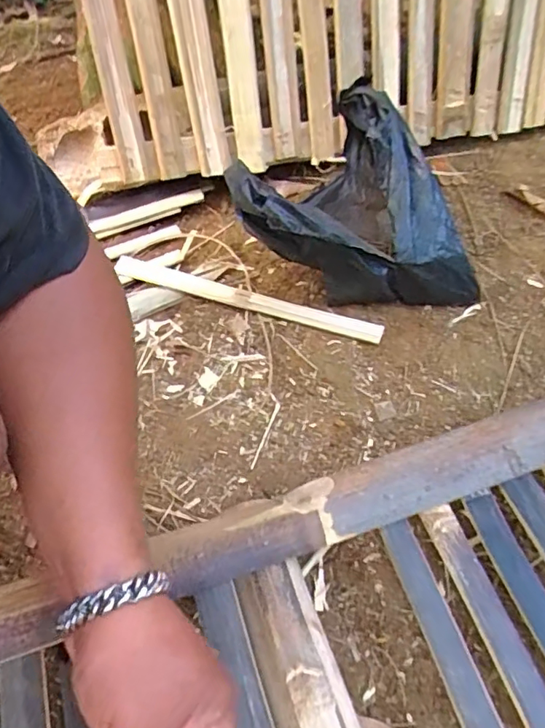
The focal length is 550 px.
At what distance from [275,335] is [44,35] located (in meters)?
1.085

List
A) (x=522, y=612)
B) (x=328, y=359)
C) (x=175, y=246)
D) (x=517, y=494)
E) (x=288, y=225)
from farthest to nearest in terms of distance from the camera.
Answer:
(x=175, y=246) → (x=328, y=359) → (x=288, y=225) → (x=517, y=494) → (x=522, y=612)

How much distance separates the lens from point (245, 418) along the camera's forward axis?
0.539 meters

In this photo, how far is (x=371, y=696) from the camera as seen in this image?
0.407 m

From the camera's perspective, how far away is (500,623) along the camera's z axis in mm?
372

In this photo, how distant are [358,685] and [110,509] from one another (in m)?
0.253

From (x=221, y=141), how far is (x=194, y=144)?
0.034 meters

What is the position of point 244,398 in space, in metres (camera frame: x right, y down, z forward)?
(-0.028, 0.035, 0.552)

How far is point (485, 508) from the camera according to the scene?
0.414 m

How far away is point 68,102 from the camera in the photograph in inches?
44.61

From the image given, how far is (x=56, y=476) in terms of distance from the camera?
291mm

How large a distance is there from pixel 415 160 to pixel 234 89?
257mm

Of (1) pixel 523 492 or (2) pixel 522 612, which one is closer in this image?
(2) pixel 522 612

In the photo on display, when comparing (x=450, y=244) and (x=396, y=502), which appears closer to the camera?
(x=396, y=502)

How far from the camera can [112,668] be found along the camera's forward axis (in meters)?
0.264

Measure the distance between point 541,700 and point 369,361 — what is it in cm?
31.9

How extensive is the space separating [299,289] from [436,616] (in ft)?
1.203

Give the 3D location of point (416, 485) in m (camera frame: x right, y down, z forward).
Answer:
(0.109, 0.092, 0.414)

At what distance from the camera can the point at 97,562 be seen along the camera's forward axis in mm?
286

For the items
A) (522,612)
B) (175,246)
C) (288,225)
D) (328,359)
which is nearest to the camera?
(522,612)

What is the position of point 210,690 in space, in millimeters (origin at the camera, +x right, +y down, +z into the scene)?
(-32, 166, 278)

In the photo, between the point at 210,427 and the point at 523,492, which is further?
the point at 210,427

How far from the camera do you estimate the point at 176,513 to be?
48.3 cm
